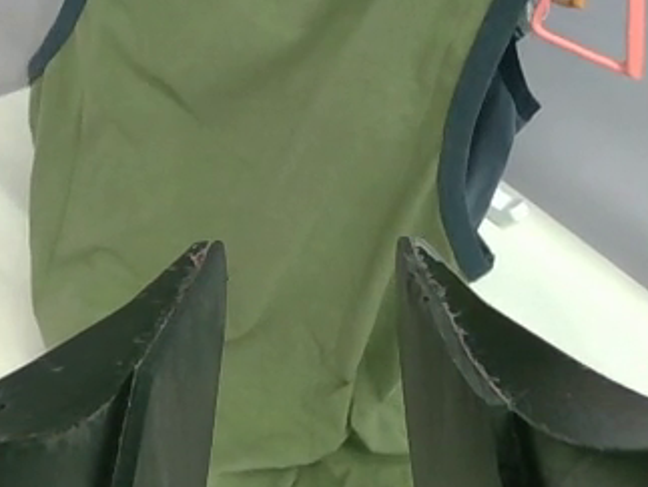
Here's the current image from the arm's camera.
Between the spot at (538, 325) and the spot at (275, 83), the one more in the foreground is the spot at (275, 83).
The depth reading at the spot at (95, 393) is 7.9 centimetres.
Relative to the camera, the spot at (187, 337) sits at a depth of 10.5 centimetres.
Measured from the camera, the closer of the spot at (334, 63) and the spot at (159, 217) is the spot at (334, 63).
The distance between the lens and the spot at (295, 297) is 49.3 centimetres.
